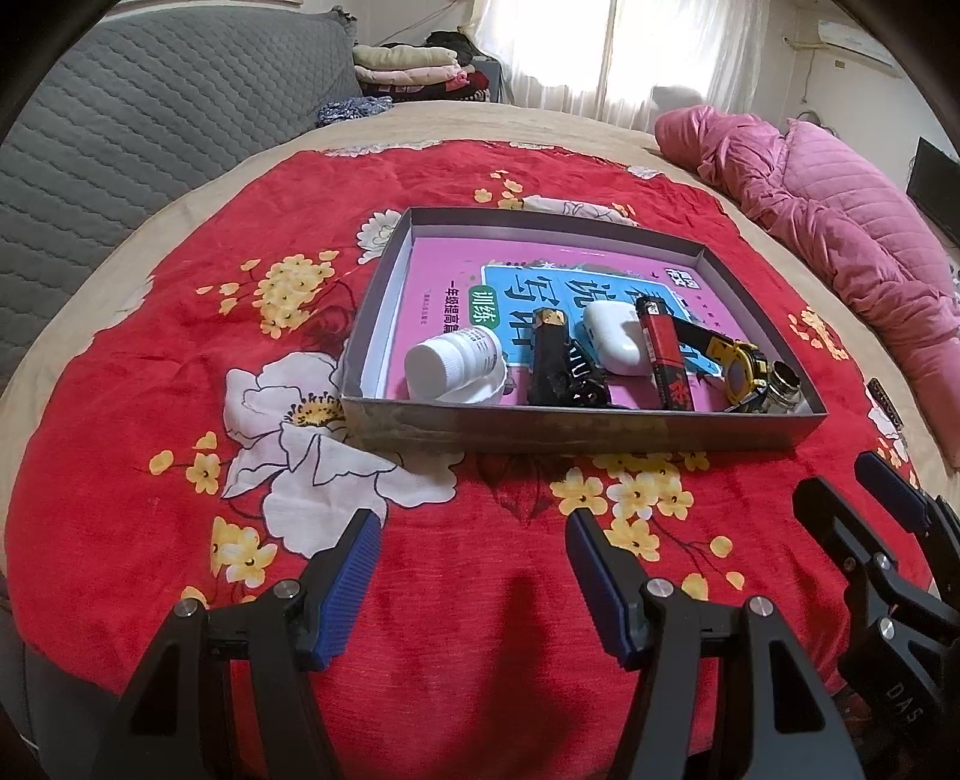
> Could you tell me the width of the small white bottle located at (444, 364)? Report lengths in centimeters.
2.5
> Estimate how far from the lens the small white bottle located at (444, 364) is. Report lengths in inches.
6.0
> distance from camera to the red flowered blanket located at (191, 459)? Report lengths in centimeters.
15.7
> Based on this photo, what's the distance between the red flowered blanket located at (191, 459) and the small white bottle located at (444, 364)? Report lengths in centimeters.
14.9
